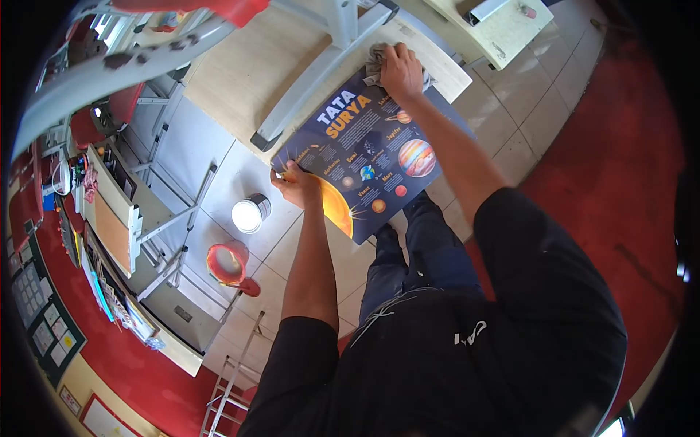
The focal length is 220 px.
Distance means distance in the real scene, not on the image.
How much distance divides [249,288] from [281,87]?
1.485 metres

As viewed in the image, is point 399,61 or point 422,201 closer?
point 399,61

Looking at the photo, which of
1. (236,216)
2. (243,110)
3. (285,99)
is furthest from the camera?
(236,216)

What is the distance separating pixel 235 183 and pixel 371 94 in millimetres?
959

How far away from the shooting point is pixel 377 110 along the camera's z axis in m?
0.445

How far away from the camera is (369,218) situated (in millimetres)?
538

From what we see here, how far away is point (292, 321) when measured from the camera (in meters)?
0.305

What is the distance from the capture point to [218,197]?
1.261m

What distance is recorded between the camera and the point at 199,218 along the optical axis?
132.4 centimetres

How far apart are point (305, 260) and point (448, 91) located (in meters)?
0.486

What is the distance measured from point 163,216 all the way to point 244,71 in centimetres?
108.9

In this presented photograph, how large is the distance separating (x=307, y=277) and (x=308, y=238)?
9.3cm

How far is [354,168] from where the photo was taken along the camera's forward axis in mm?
498

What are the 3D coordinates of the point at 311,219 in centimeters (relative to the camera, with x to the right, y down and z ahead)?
(-8.1, -1.0, 46.1)

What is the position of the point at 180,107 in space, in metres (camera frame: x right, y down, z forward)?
(-1.150, -0.790, 1.040)

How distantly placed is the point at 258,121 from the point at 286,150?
10.7cm

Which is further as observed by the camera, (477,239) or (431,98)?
(431,98)

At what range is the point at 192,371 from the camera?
1002 mm

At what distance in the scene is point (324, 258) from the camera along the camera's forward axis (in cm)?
40.8

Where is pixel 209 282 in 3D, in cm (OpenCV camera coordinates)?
(-114.4, 47.8, 151.8)

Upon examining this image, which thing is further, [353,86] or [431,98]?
[353,86]

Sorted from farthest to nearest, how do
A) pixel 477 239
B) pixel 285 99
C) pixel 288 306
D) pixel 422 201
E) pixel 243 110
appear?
pixel 422 201 > pixel 243 110 > pixel 285 99 > pixel 288 306 > pixel 477 239

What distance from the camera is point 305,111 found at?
0.457 meters
